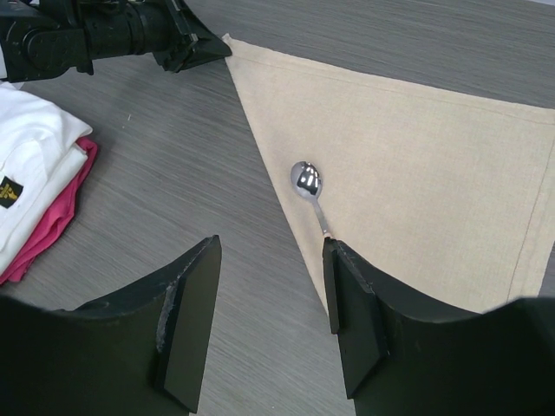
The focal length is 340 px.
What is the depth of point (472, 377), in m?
0.05
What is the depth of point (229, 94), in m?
0.49
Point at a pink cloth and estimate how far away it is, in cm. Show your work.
Location: (61, 212)
Edges: (17, 281), (95, 143)
Span in the image = sqrt((95 - 17)**2 + (281 - 143)**2) = 159 px
Real span ~ 22.1 cm
Distance from the camera = focal length * real span / span in the image = 340 * 22.1 / 159 = 47.3 cm
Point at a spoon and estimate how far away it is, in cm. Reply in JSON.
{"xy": [305, 177], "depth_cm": 42.0}
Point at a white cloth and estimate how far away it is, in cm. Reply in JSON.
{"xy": [68, 168], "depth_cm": 46.3}
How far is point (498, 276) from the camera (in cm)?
35.6
